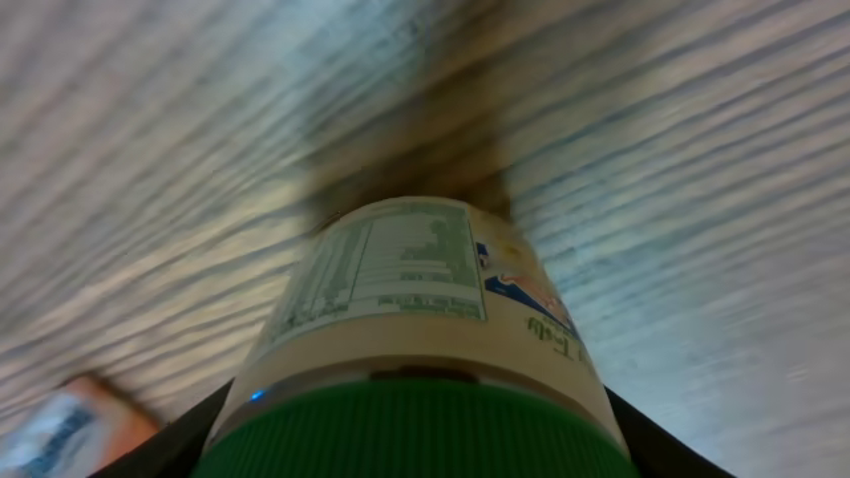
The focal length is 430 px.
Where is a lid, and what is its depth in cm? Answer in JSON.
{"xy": [400, 426], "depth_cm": 4.9}
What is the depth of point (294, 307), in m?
0.077
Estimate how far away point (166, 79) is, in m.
0.109
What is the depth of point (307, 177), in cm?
12.0
